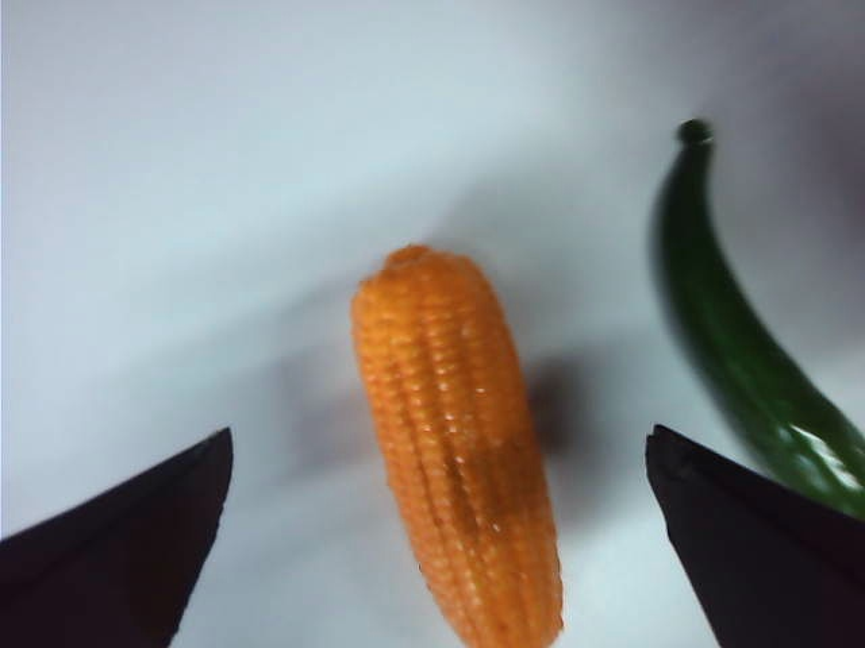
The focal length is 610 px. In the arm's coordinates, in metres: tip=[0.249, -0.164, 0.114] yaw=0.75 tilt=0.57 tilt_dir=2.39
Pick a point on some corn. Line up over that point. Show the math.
Corn: pixel (437, 354)
Where the gripper would land: (451, 450)
Error right in the picture ~ -0.003 m
Error up in the picture ~ 0.029 m
Picture right, in the arm's axes = (cos(yaw), sin(yaw)) = (cos(0.75), sin(0.75)) = (0.732, 0.682)
Picture up, in the arm's axes = (-sin(yaw), cos(yaw)) = (-0.682, 0.732)
Move = error right * picture right + error up * picture up = -0.003 * (0.732, 0.682) + 0.029 * (-0.682, 0.732) = (-0.022, 0.019) m
Target = tip + move = (0.249, -0.164) + (-0.022, 0.019) = (0.227, -0.145) m
Distance to move = sqrt((-0.022)**2 + 0.019**2) = 0.029 m
Lined up already (within 0.02 m)? 0.029 >= 0.02, so no
